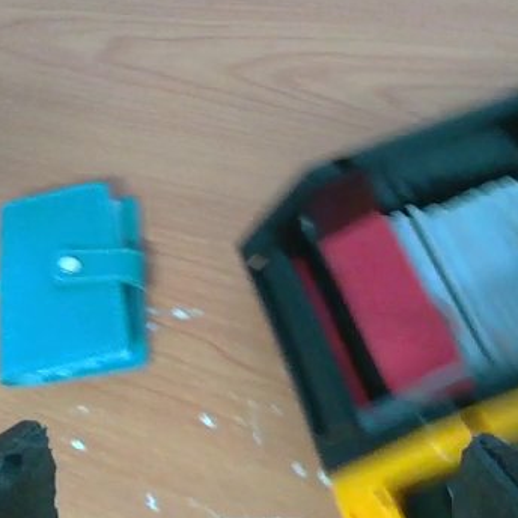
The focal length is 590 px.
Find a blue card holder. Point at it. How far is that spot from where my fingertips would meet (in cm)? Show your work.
Where the fingertips would meet: pixel (261, 453), depth ≈ 9.6 cm
Blue card holder: pixel (70, 241), depth ≈ 32.5 cm
Ahead = object depth − fingertip depth = 32.5 − 9.6 = 22.9 cm
Right of the fingertips ≈ -10.2 cm
Down from the fingertips ≈ -3.9 cm
Distance = √(ahead² + right² + down²) = √(22.9² + (-10.2)² + (-3.9)²) = 25.4 cm
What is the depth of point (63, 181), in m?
0.369
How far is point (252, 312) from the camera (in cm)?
31.9
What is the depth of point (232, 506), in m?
0.281
